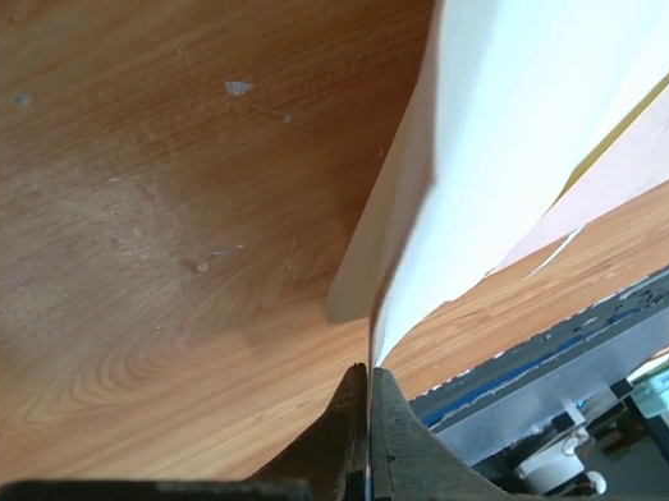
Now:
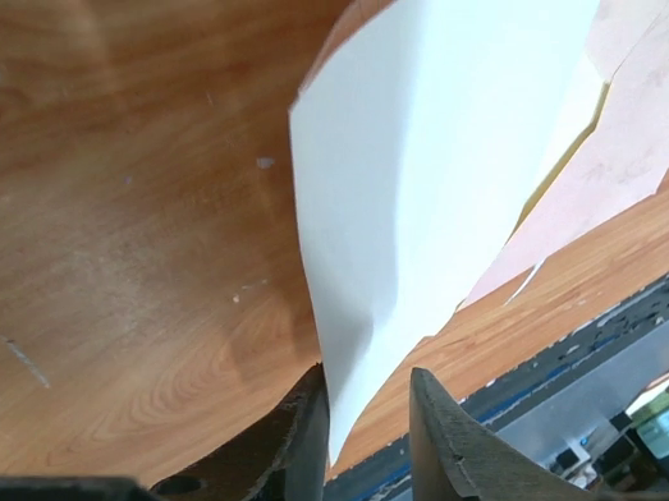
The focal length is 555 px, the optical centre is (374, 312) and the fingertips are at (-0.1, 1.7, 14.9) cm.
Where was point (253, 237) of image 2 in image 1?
[224, 189]
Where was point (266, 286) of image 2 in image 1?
[243, 252]
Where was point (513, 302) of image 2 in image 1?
[539, 273]
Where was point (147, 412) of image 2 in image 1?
[94, 392]
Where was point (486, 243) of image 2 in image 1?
[521, 208]
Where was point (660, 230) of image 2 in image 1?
out of view
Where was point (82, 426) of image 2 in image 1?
[10, 408]
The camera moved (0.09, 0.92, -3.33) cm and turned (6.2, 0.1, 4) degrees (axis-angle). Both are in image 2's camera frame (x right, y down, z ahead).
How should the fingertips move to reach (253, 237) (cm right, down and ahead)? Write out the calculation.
In image 1: (224, 189)
Lens distortion: small
Without the rotation = (224, 189) rotated by (-6.2, -0.1, -4) degrees = (219, 261)
Shift in x = 219 − 253 = -34 px
Pixels from centre = 219 − 374 = -155 px
Depth = (focal length × move right − pixels from centre × move ahead) / shift = (555 × 0.09 − (-155) × (-3.33)) / (-34) = (49.95 − 516.15) / (-34) = -466.2 / (-34) = 13.7 cm
Right of the camera = (x − centre x) × depth / focal length = (253 − 374) × 13.7 / 555 = -3.0 cm
Down from the camera = (y − centre y) × depth / focal length = (237 − 312) × 13.7 / 555 = -1.9 cm
Offset = (right, down, depth) − fingertips = (-3.0, -1.9, 13.7) − (-0.1, 1.7, 14.9) = (-2.9, -3.6, -1.2) cm
Between the fingers? no
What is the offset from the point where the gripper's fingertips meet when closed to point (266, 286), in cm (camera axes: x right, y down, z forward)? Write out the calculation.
In image 1: (243, 252)
Lens distortion: small
Without the rotation = (243, 252) rotated by (-6.2, -0.1, -4) degrees = (241, 321)
Shift in y = 321 − 286 = 35 px
Pixels from centre = 321 − 312 = 9 px
Depth = (focal length × move down − pixels from centre × move ahead) / shift = (555 × 0.92 − 9 × (-3.33)) / 35 = (510.6 − (-29.97)) / 35 = 540.57 / 35 = 15.4 cm
Right of the camera = (x − centre x) × depth / focal length = (266 − 374) × 15.4 / 555 = -3.0 cm
Down from the camera = (y − centre y) × depth / focal length = (286 − 312) × 15.4 / 555 = -0.7 cm
Offset = (right, down, depth) − fingertips = (-3.0, -0.7, 15.4) − (-0.1, 1.7, 14.9) = (-2.9, -2.4, 0.5) cm
Between the fingers? no
